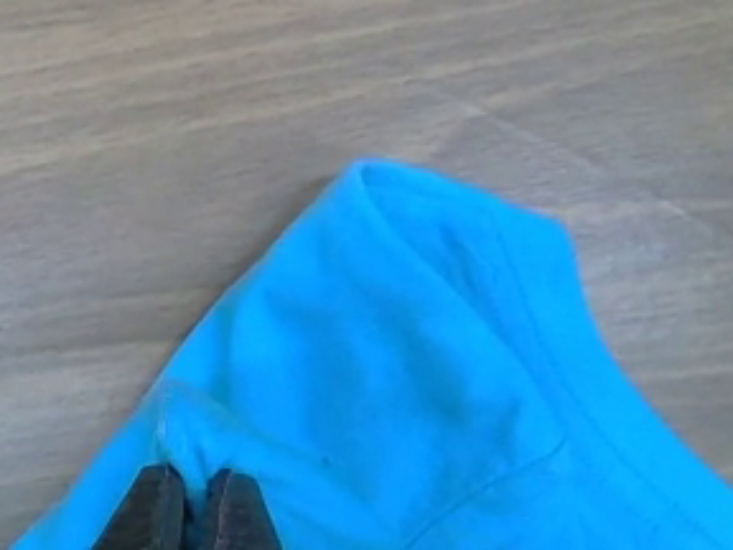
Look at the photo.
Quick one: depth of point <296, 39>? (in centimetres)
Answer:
23.8 cm, roughly.
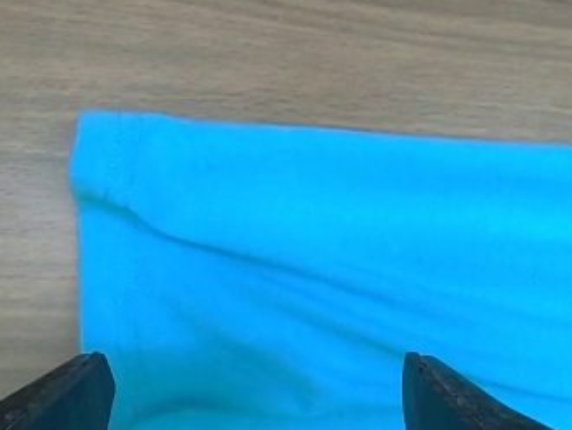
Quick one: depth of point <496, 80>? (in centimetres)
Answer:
23.3 cm, roughly.
